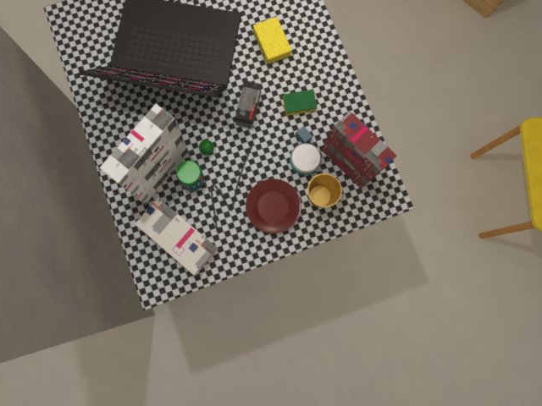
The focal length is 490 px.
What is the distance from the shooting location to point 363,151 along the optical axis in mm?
1178

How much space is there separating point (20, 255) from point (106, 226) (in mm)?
852

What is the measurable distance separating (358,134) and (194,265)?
534 mm

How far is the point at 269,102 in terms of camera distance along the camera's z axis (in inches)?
55.42

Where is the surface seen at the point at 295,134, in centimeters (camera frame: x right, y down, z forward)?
(7.0, -19.3, 138.4)

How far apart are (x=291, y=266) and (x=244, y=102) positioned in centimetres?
107.7

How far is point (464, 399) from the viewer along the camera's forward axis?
217.9 centimetres

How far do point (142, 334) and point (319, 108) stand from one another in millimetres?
1342

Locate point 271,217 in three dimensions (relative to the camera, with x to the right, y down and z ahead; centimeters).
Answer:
(0.1, 4.1, 134.7)

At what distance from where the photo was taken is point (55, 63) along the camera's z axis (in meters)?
2.349

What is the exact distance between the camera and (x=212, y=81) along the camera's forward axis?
139.7 centimetres

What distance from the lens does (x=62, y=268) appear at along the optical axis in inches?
48.42

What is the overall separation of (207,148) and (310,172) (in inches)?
11.54

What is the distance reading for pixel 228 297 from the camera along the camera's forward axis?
2.201 m

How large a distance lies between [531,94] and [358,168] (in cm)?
162.6

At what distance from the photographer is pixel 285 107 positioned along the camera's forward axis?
4.533 feet

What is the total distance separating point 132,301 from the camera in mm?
1843

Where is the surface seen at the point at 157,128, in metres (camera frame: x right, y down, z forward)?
(-0.254, -0.166, 1.077)

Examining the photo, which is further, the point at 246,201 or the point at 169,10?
the point at 169,10
